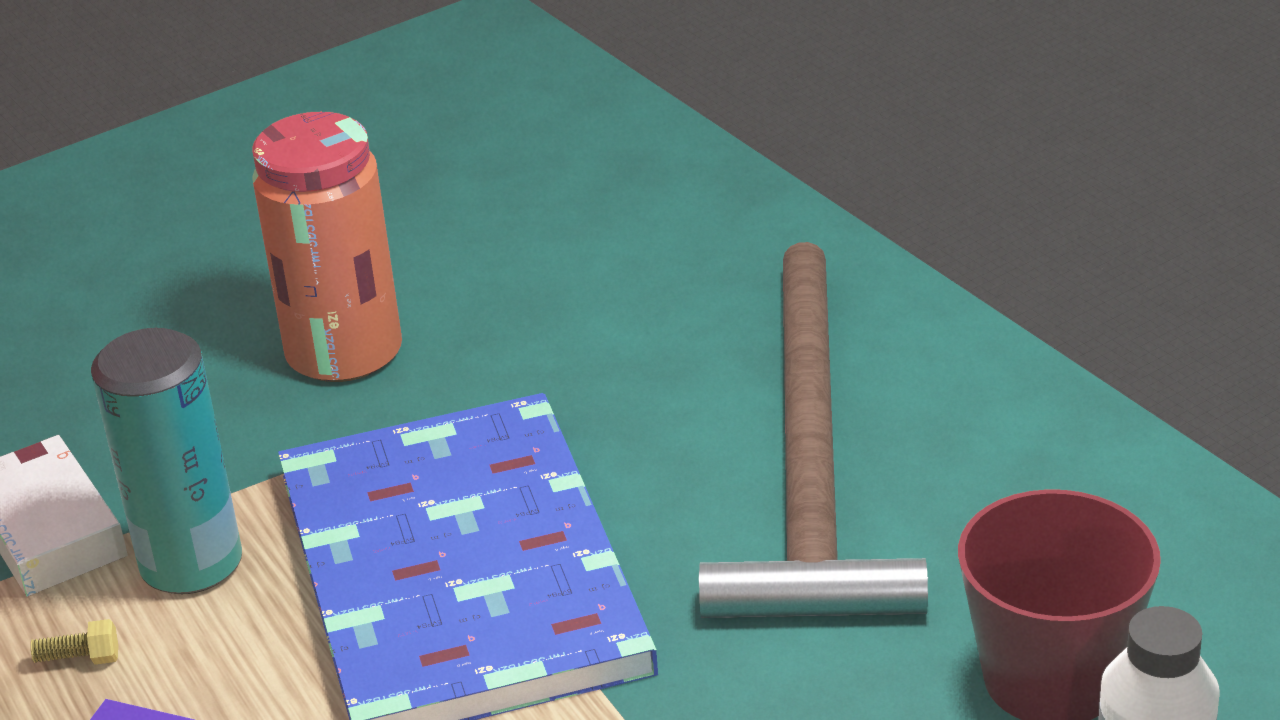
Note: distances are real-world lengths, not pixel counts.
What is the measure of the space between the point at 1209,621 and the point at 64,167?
806 mm

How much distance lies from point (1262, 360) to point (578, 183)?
4.709 ft

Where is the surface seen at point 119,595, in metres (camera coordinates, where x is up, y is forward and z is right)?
(-0.120, 1.230, -0.264)

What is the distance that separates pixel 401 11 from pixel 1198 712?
8.802 ft

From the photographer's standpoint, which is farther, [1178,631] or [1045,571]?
[1045,571]

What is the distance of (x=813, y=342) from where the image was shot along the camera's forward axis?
132.8cm

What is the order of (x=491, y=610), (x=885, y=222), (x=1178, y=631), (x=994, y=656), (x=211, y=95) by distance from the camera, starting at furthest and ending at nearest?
(x=885, y=222), (x=211, y=95), (x=491, y=610), (x=994, y=656), (x=1178, y=631)

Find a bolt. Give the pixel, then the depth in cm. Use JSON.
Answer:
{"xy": [79, 644], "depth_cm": 118.3}

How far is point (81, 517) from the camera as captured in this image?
4.089 ft

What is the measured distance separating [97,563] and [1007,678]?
18.49 inches

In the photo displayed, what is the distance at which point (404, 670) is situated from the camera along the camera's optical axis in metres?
1.148

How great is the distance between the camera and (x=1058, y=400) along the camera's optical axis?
1.314 m

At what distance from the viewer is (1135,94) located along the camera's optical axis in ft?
10.600

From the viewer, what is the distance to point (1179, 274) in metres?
2.890

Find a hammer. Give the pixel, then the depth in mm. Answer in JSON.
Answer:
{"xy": [810, 491], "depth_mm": 1224}

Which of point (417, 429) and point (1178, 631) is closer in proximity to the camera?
point (1178, 631)

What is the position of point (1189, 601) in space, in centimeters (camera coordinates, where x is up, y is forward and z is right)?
(-11.7, 117.9, 26.7)

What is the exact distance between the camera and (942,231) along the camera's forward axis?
2.995 metres

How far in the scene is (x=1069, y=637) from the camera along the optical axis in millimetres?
1068
